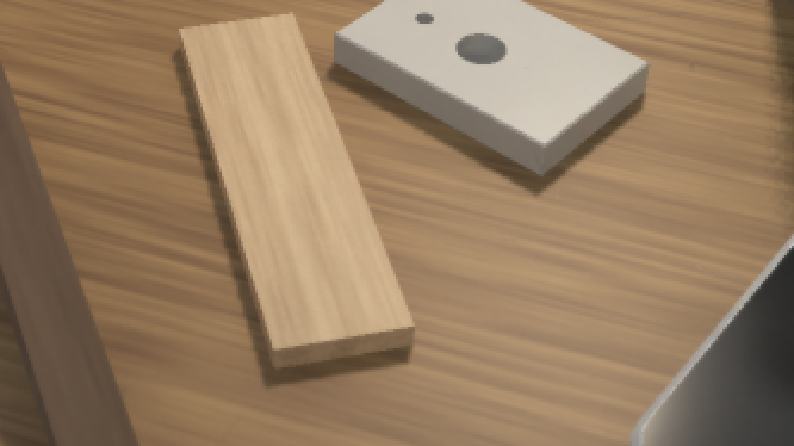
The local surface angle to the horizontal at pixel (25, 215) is 0°.
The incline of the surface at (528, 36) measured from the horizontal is 0°.
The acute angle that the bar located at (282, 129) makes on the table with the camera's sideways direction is 74°.
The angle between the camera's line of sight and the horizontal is 43°.
